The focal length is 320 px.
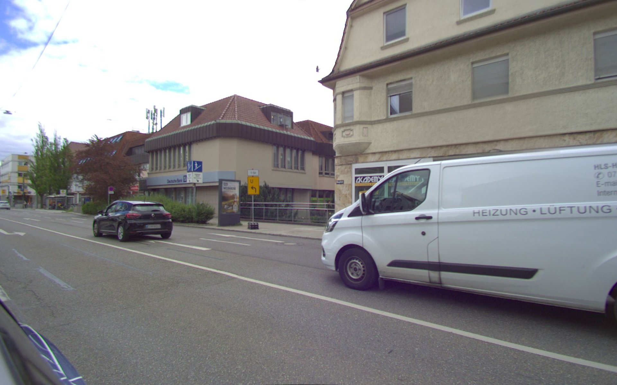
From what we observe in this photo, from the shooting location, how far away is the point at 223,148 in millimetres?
27811

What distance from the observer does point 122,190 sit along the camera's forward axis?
3172cm

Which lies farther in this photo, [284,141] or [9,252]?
[284,141]

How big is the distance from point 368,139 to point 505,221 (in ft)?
36.4

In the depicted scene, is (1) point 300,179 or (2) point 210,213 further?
(1) point 300,179

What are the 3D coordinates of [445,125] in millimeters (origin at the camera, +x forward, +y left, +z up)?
(12171, -5376, 2416)

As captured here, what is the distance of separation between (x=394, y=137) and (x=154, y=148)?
29468 mm

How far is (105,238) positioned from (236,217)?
7322 millimetres

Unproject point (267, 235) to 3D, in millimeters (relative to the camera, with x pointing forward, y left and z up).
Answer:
(14123, 1590, -1871)

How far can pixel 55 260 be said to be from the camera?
805cm

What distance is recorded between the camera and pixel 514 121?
1078 centimetres

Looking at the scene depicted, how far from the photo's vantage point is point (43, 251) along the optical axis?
31.3 ft

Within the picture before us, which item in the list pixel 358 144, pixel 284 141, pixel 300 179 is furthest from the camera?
pixel 300 179

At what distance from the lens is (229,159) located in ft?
91.3

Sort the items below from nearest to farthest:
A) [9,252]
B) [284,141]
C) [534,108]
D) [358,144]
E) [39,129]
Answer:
[9,252], [534,108], [358,144], [284,141], [39,129]

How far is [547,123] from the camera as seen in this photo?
1033cm

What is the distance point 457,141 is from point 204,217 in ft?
44.6

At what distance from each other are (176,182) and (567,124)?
30.6 meters

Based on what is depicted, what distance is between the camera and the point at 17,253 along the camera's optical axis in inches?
358

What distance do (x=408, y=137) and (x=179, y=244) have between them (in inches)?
383

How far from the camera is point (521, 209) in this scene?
142 inches

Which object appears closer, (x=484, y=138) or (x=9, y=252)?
(x=9, y=252)

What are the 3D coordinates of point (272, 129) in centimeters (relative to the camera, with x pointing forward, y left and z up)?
(3149, 310, 594)
